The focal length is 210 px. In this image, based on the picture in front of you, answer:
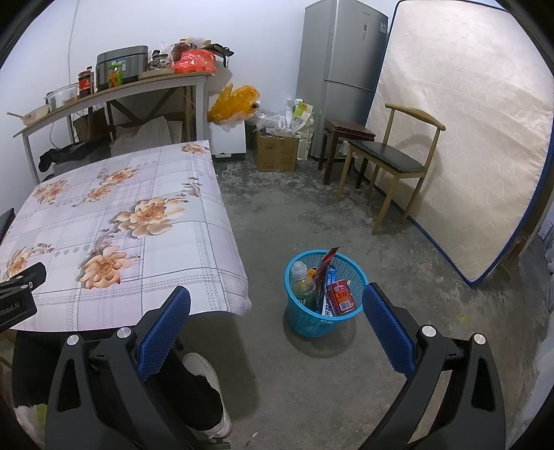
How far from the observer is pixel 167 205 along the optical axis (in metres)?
0.336

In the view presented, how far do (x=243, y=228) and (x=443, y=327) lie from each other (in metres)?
1.076

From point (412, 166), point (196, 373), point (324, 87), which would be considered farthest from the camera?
point (324, 87)

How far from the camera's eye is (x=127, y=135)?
3.496ft

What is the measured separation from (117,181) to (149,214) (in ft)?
0.691

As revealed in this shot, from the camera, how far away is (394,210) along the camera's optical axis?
4.355 ft

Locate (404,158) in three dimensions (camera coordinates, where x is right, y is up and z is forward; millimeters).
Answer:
(738, 400, 1000)

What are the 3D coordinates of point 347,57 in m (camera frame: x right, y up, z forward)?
(0.593, 1.394, 1.238)

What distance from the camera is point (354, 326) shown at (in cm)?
67.4

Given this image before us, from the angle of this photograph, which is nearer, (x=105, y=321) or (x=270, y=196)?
(x=105, y=321)

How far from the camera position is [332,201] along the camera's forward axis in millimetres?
1323

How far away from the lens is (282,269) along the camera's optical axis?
0.867 metres

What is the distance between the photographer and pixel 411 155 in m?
1.174

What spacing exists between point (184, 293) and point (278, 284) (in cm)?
73.2

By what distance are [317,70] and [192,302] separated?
1958 mm

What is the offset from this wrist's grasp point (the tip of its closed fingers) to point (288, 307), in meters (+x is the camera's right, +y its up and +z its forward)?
(0.044, -0.205, 0.493)

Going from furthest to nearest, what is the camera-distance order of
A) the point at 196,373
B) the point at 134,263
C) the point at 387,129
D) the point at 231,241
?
the point at 387,129 → the point at 196,373 → the point at 231,241 → the point at 134,263

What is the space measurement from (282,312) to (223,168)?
1.212m

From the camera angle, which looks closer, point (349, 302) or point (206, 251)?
point (206, 251)

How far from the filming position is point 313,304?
0.572 metres

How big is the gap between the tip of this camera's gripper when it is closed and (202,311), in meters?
0.113

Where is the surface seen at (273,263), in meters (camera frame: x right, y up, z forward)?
(-0.002, -0.144, 0.889)

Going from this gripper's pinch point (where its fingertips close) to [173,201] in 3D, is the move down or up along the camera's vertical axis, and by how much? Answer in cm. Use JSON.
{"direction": "up", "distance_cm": 8.5}

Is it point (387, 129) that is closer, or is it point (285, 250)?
point (285, 250)

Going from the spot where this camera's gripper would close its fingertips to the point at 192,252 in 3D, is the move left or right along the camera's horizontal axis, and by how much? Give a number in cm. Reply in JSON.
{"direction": "left", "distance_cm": 10.7}

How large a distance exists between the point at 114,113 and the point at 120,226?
1.990 meters

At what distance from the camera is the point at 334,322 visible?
51.9 cm
